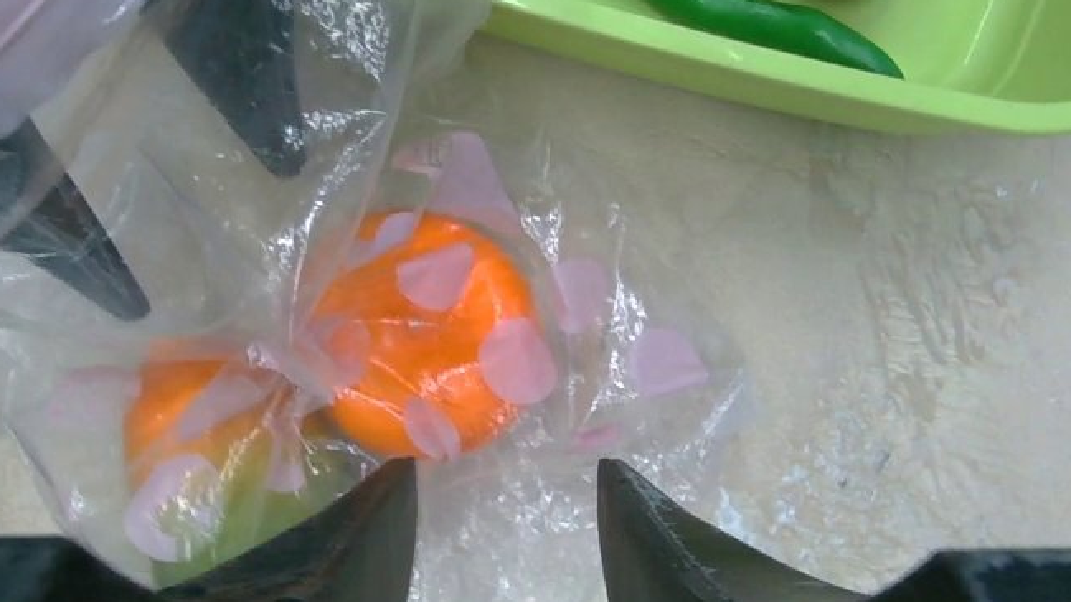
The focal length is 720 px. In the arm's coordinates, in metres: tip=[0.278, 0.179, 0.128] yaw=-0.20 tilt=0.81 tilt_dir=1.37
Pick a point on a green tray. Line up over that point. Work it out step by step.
Green tray: pixel (1037, 23)
Spot straight below the gripper: (506, 412)
Offset right in the picture ≈ 0.203 m
Offset up in the picture ≈ 0.146 m
Picture right, in the arm's axes = (cos(yaw), sin(yaw)) = (cos(-0.20), sin(-0.20)) = (0.980, -0.199)
Picture up, in the arm's axes = (-sin(yaw), cos(yaw)) = (0.199, 0.980)
Move = offset right × picture right + offset up × picture up = 0.203 × (0.980, -0.199) + 0.146 × (0.199, 0.980) = (0.228, 0.103) m
Target = tip + move = (0.278, 0.179) + (0.228, 0.103) = (0.506, 0.282) m
Distance to move = √(0.228² + 0.103²) = 0.250 m
Lined up already (within 0.02 m)? 0.250 ≥ 0.02, so no
